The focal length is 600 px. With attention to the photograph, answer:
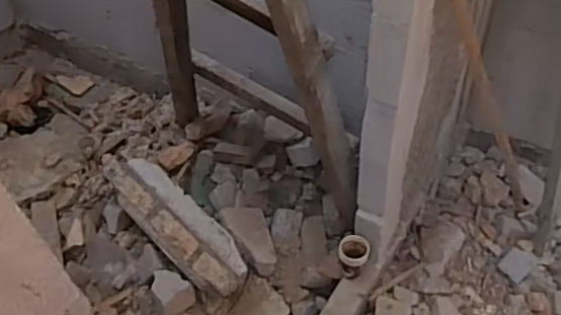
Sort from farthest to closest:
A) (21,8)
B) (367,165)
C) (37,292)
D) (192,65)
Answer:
1. (21,8)
2. (192,65)
3. (367,165)
4. (37,292)

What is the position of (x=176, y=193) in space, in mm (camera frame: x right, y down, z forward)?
(-286, 100, 1652)

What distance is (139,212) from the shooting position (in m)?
1.661

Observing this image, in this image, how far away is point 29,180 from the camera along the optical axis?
2.029 metres

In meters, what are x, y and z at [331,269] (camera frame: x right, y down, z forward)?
(0.137, 0.302, 1.612)

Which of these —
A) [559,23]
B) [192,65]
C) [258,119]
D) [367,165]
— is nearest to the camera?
[367,165]

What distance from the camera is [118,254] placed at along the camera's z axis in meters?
1.735

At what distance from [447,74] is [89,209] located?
112.5 centimetres

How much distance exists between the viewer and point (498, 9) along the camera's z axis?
1.615m

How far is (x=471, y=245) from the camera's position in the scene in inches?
67.14

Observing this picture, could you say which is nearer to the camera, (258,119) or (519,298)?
(519,298)

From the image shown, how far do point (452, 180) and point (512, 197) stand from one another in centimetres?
18.1

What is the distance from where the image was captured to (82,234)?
1774 mm

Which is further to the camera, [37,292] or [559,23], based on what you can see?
[559,23]

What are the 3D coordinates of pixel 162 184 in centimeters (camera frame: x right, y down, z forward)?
(-32.6, 7.6, 165.9)

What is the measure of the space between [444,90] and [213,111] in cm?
79.8

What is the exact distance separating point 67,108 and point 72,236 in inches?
28.63

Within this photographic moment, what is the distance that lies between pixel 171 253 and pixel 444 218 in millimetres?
787

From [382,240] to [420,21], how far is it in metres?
0.653

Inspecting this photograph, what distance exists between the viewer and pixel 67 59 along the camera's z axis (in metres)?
2.589

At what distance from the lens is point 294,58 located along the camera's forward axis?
125.1 cm

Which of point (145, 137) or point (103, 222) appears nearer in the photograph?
point (103, 222)

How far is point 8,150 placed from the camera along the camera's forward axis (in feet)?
7.091
